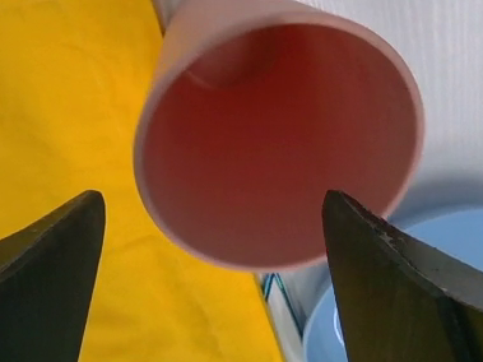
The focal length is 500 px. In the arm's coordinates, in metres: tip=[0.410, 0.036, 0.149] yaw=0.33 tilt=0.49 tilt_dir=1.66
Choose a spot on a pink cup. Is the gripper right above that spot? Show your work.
Pink cup: at (275, 125)
Going straight down, the gripper lands at: (185, 82)
Offset right in the image: about 0.038 m
Offset up in the image: about -0.011 m
Image right, in the arm's axes = (cos(yaw), sin(yaw)) = (cos(0.33), sin(0.33)) = (0.946, 0.324)
Image up, in the arm's axes = (-sin(yaw), cos(yaw)) = (-0.324, 0.946)
Move = offset right * image right + offset up * image up = 0.038 * (0.946, 0.324) + (-0.011) * (-0.324, 0.946) = (0.040, 0.002) m
Goal = tip + move = (0.410, 0.036) + (0.040, 0.002) = (0.450, 0.038) m
Length of the move = sqrt(0.040^2 + 0.002^2) = 0.040 m
Lined up (within 0.02 m)? 0.040 >= 0.02, so no
